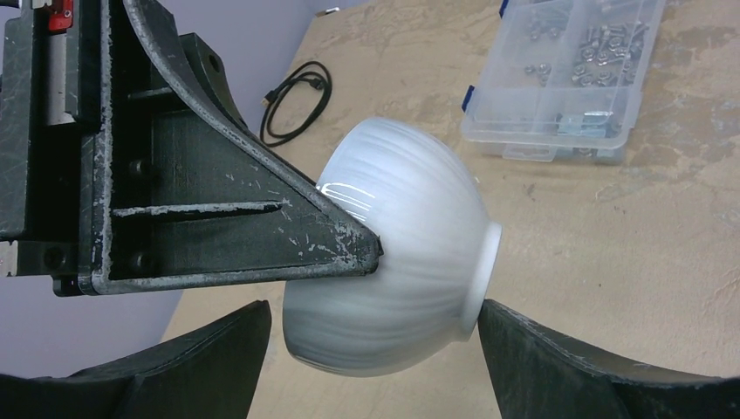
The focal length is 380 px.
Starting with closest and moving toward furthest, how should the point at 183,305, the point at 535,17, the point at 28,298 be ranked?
1. the point at 535,17
2. the point at 28,298
3. the point at 183,305

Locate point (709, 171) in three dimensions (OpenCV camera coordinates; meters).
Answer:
(0.238, -0.031, 0.267)

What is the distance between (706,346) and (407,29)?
1.602 ft

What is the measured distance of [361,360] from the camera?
0.451ft

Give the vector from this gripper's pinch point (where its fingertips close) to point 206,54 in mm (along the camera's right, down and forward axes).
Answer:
(-67, -101, 6)

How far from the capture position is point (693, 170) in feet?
0.895

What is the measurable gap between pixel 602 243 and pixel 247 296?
0.409 metres

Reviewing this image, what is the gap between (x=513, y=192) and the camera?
0.346 m

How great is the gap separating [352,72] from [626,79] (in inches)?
14.88

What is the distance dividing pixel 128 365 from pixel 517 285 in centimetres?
28.7

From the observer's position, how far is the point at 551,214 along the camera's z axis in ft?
1.043

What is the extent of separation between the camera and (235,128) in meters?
0.121

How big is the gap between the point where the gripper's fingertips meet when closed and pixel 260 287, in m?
0.375

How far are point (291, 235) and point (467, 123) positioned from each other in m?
0.277

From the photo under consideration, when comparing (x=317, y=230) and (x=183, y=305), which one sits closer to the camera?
(x=317, y=230)

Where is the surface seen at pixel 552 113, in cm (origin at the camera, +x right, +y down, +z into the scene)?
(14.8, -8.5, 31.7)

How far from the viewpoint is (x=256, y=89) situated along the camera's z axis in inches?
26.10

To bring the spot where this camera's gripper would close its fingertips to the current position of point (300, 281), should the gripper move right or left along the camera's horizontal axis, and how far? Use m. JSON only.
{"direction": "left", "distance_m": 0.024}

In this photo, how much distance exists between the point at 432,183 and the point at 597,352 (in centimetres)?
7.2

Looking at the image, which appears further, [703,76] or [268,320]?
[703,76]

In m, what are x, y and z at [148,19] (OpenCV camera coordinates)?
(-0.073, -0.062, 0.120)

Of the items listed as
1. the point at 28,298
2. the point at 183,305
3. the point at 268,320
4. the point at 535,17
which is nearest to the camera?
the point at 268,320

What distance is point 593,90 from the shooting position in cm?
29.7

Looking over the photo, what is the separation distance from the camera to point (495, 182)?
0.360 metres

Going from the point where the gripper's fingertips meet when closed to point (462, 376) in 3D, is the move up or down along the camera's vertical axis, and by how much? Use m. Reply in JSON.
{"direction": "down", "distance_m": 0.095}

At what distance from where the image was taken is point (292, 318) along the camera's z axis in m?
0.134

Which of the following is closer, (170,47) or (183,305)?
(170,47)
